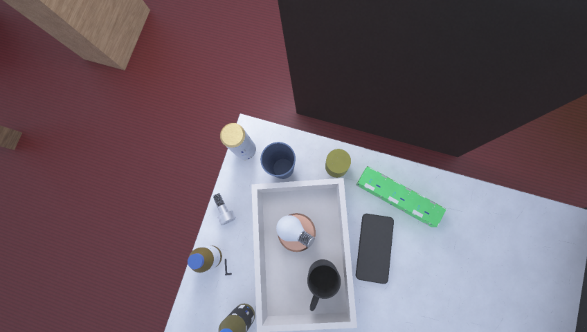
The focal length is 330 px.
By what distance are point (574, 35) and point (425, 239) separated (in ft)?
1.794

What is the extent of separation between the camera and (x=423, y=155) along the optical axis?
1.697 meters

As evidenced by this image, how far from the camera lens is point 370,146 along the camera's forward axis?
5.661 feet

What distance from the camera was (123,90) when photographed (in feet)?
6.173

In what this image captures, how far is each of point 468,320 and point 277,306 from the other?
41.5 cm

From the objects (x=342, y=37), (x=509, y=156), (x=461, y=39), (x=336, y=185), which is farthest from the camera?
(x=509, y=156)

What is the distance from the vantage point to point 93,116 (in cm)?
186.3

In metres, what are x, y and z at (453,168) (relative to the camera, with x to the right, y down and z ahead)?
(0.823, 0.012, 1.676)

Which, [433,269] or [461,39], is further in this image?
[461,39]

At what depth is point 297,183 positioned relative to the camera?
0.705 meters

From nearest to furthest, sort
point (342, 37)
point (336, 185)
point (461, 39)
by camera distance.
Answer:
1. point (336, 185)
2. point (461, 39)
3. point (342, 37)

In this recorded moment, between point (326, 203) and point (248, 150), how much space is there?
0.717ft

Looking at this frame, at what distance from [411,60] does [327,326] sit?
0.770 m

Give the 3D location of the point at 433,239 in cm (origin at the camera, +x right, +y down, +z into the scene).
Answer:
(31.6, 16.6, 73.7)

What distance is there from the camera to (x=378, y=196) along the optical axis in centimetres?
75.1

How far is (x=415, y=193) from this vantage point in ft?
2.358

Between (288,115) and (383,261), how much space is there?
1.188m

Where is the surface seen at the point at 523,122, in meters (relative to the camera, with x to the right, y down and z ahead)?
(0.798, -0.152, 1.131)

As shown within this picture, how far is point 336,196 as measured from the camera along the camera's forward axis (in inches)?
30.16

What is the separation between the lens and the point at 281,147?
712mm

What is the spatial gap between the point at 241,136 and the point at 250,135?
140mm

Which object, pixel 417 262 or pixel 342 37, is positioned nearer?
pixel 417 262

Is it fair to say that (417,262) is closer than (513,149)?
Yes
